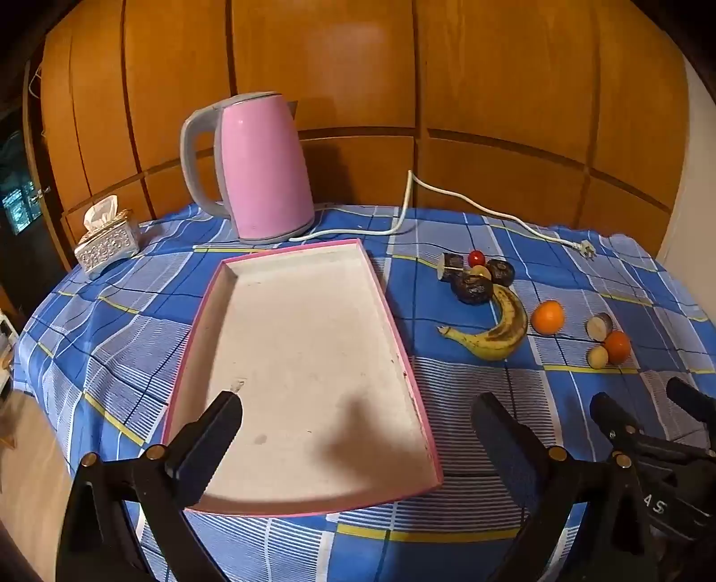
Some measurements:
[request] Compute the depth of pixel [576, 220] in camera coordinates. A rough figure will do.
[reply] 45 centimeters from the camera.
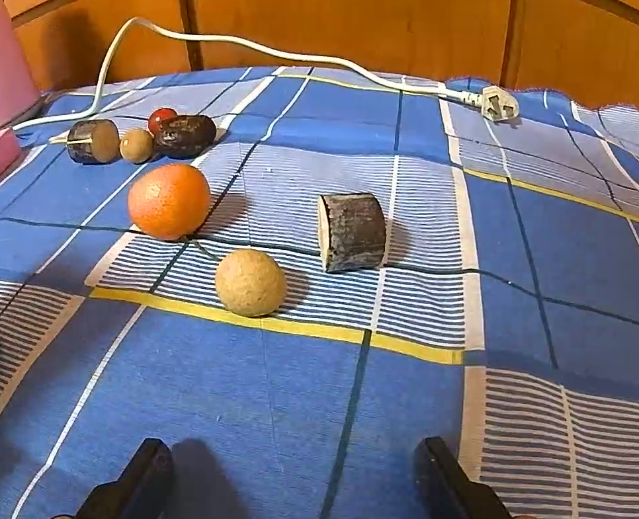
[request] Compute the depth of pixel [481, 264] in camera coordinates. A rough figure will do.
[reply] 18 centimeters from the camera.
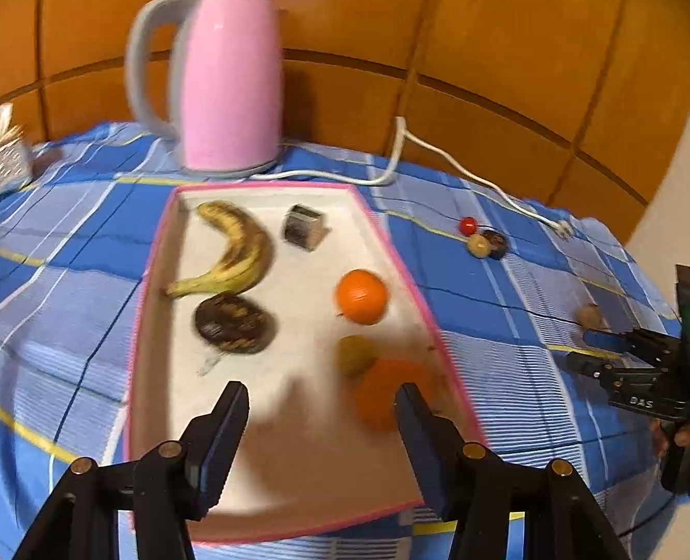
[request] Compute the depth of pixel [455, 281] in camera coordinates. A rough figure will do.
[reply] 31 centimeters from the camera.
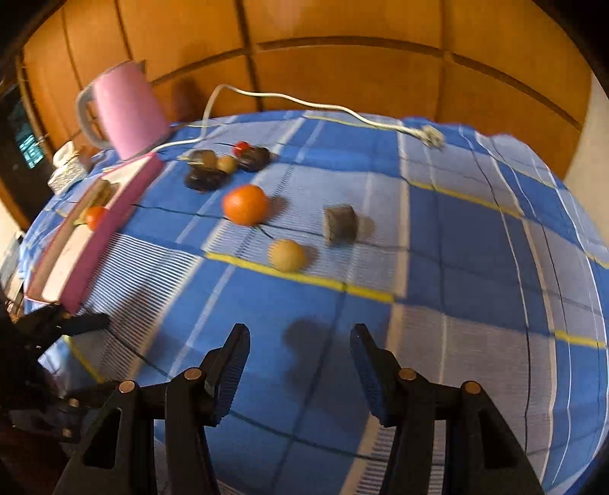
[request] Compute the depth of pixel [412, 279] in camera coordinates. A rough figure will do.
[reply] 17 centimeters from the camera.
